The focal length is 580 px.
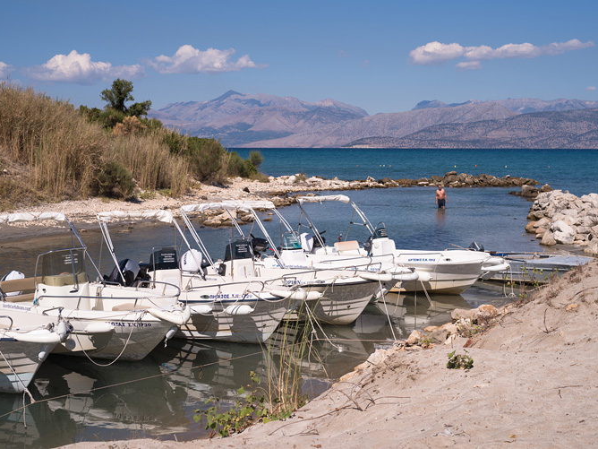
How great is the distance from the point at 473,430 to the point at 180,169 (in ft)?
101

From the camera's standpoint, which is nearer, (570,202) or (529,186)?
(570,202)

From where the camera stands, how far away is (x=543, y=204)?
31.5 metres

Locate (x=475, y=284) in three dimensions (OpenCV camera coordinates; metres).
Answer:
(5.48, 1.86, 17.81)

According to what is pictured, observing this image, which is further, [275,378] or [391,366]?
[275,378]

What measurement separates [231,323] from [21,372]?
4.13m

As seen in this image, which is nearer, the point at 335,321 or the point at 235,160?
the point at 335,321

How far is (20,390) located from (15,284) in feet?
11.4

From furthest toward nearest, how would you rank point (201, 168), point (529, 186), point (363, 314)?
point (529, 186) > point (201, 168) > point (363, 314)

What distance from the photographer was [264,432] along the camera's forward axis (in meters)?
6.55

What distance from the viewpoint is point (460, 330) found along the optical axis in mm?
10395

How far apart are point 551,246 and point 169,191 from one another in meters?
20.3

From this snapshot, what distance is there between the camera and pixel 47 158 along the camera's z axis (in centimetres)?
2699

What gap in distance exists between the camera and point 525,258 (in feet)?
61.9

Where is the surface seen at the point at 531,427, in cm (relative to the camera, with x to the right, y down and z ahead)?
(212, 185, 524)

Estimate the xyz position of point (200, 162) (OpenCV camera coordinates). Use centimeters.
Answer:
(-687, -433, 4047)

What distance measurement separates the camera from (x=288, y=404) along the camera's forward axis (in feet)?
24.9

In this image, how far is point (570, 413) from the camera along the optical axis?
5449mm

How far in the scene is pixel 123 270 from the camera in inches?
532

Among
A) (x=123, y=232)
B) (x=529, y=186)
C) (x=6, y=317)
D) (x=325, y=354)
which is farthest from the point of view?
(x=529, y=186)

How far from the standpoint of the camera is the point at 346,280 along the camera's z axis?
13.1 meters

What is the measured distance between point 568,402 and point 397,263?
1006 centimetres

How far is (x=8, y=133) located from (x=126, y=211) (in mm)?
18278
